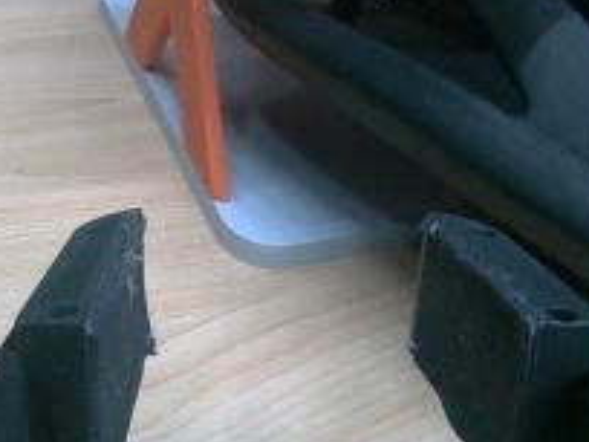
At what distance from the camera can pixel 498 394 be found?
0.08 metres

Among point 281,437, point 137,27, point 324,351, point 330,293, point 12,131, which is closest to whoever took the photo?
point 281,437

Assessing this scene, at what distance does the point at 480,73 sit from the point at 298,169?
10.4 centimetres

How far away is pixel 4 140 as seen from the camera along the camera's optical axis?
274 millimetres

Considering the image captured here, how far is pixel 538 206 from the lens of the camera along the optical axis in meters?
0.17

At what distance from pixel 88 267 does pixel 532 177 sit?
128 mm

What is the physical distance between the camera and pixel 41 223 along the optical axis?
0.24 metres

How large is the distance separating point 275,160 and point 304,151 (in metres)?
0.02

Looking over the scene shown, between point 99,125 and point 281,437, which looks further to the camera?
point 99,125

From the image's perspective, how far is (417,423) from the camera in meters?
0.20

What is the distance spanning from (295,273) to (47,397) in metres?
0.18

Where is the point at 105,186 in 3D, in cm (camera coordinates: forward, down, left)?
(26.3, -1.5, 8.1)

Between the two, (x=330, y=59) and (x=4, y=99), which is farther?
(x=4, y=99)

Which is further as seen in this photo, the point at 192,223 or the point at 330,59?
the point at 192,223

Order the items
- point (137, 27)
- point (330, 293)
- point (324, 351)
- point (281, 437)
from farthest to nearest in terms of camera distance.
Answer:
point (137, 27)
point (330, 293)
point (324, 351)
point (281, 437)

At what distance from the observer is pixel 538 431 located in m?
0.08

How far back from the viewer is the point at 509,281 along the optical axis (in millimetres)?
86

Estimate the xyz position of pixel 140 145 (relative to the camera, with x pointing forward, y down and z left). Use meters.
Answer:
(0.290, -0.035, 0.073)

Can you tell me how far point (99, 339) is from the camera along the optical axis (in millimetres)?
74

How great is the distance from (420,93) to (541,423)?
4.88 inches

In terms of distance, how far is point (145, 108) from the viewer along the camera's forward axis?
12.40 inches

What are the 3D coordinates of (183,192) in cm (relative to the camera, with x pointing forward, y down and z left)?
(27.1, -1.3, 4.9)

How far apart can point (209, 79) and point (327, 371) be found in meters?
0.12
